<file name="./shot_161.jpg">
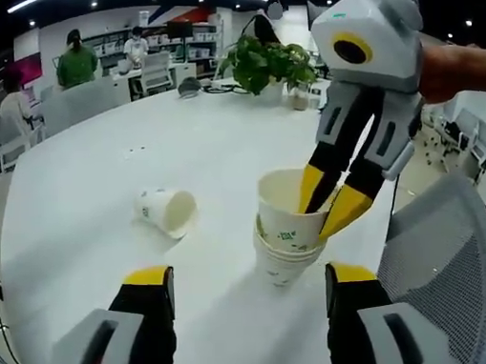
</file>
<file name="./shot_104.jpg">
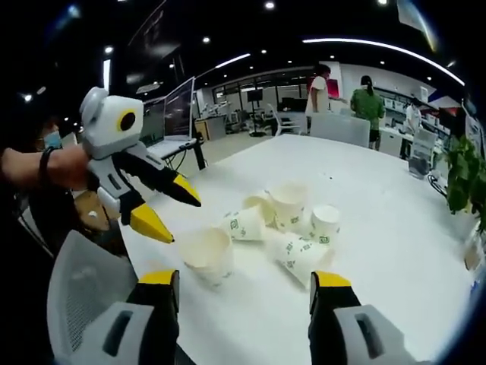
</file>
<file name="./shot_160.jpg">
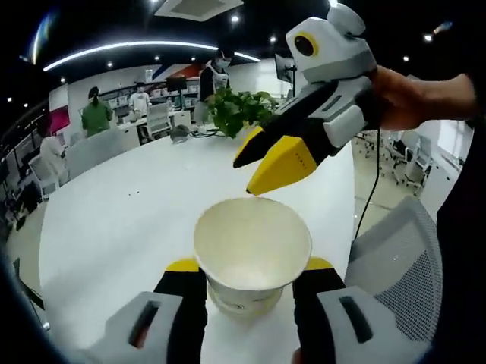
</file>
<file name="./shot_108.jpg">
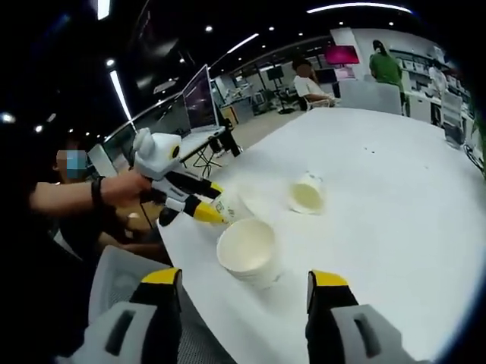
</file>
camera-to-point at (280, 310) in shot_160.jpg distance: 18.5 centimetres
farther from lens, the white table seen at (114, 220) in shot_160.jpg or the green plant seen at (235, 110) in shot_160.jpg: the green plant
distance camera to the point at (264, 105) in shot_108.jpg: 463.1 centimetres
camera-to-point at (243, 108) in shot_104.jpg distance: 493.5 centimetres
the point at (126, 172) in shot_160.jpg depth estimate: 57.0 centimetres
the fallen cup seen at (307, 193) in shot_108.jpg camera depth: 28.4 centimetres
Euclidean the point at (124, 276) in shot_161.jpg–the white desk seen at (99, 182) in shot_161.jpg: 26.7 centimetres
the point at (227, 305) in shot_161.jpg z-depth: 21.5 centimetres
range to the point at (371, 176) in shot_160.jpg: 230.5 centimetres
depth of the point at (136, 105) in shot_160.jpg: 264.5 centimetres
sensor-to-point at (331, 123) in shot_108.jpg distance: 63.9 centimetres
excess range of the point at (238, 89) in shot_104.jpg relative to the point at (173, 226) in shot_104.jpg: 435.2 centimetres
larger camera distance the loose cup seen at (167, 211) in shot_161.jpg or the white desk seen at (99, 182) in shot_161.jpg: the white desk
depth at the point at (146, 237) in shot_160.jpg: 29.8 centimetres
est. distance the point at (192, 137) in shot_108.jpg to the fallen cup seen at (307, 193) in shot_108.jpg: 55.3 centimetres
